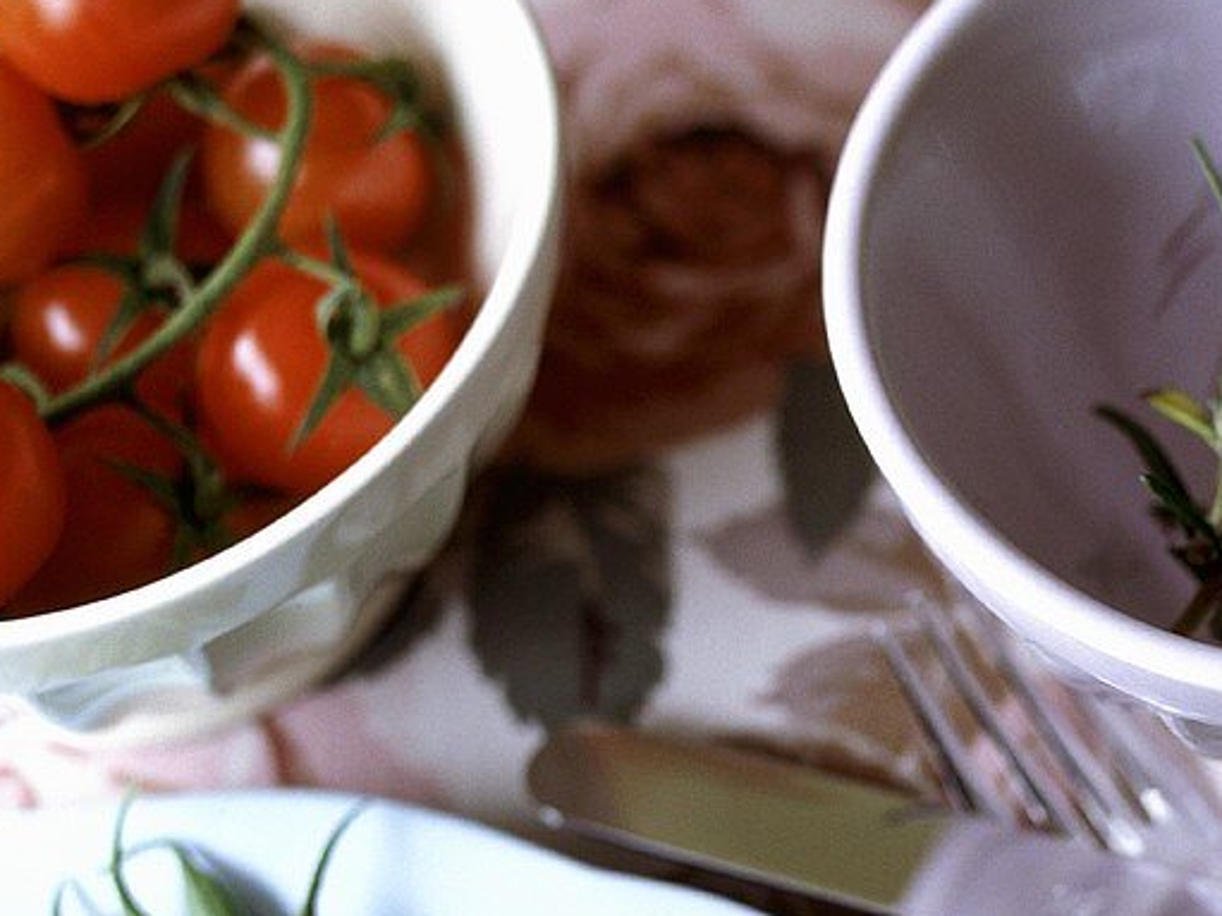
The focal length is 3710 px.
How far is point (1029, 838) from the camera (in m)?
0.416
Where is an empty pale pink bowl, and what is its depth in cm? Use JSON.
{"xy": [1141, 285], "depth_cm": 43.0}
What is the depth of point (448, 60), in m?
0.450
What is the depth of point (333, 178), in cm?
43.9
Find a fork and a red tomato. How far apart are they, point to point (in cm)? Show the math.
Fork: at (1053, 749), depth ≈ 42.8 cm
Red tomato: at (290, 374), depth ≈ 41.9 cm
Offset across the image ≈ 9.6 cm
Depth offset = 42.8 - 41.9 = 0.9 cm
Total distance = √(offset across the image² + depth offset²) = √(9.6² + 0.9²) = 9.6 cm
